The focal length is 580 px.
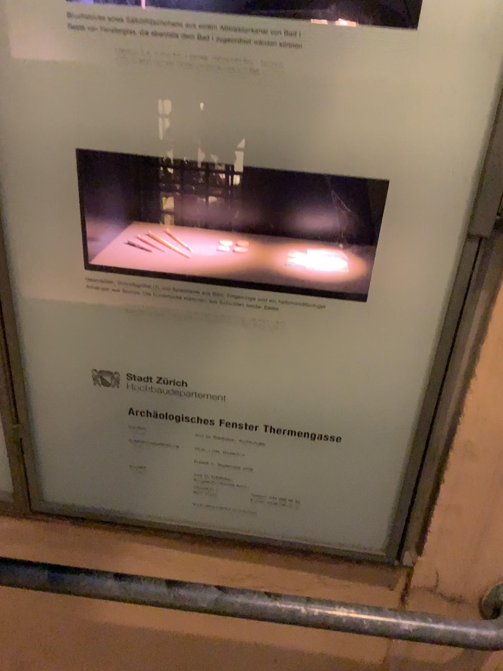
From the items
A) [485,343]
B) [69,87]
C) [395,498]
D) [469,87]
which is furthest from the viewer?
[395,498]

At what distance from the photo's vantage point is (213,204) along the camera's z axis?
92 centimetres

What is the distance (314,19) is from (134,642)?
1.09 meters

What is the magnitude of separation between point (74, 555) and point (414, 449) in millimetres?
603

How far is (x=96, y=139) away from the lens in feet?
2.19

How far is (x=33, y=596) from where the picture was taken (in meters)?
1.08

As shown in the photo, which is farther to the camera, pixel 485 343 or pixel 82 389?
pixel 82 389

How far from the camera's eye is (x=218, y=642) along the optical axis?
3.59 feet

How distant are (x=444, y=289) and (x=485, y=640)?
1.81 ft

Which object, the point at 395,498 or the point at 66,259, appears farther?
the point at 395,498

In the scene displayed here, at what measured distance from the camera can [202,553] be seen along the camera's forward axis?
3.24 feet

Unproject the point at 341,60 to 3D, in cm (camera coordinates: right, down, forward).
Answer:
(9, -29, 60)

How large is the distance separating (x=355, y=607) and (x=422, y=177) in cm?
68

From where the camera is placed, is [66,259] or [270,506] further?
[270,506]

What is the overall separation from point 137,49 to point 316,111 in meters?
0.20

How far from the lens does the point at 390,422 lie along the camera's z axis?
2.65 ft

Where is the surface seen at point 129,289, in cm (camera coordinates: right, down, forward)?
(-16, -6, 76)

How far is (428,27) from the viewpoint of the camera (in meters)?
0.58

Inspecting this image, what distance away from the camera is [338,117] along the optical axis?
0.63 meters

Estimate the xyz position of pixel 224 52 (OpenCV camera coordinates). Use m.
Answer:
(-0.03, -0.30, 0.61)

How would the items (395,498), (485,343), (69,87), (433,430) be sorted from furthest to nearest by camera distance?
(395,498) > (433,430) > (485,343) > (69,87)

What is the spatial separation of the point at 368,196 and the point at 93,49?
1.48 ft

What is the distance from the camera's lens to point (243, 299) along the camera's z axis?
2.46 ft
